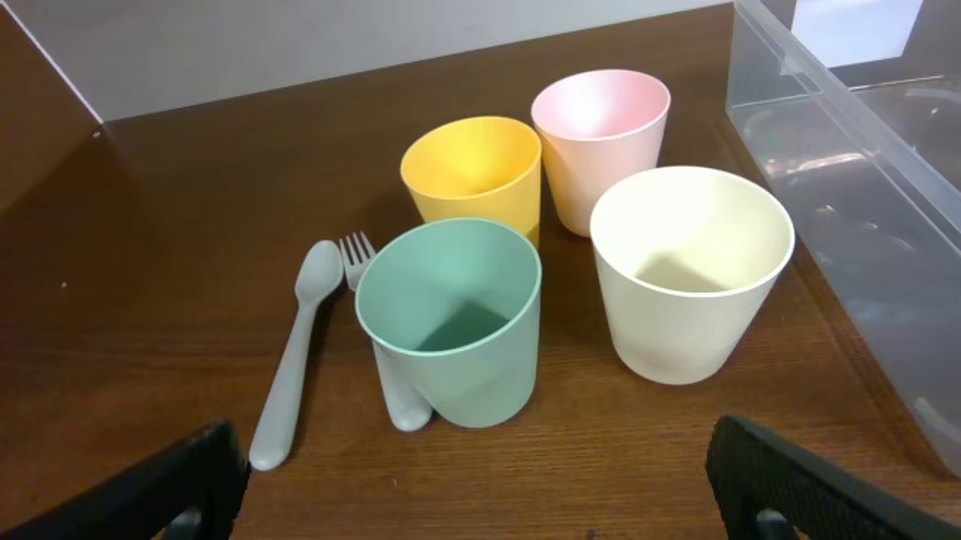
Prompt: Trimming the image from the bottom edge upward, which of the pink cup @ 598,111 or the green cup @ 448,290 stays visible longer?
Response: the pink cup

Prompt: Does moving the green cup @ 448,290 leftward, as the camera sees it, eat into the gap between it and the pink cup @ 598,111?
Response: no

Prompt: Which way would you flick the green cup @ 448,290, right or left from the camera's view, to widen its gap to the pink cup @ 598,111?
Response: left

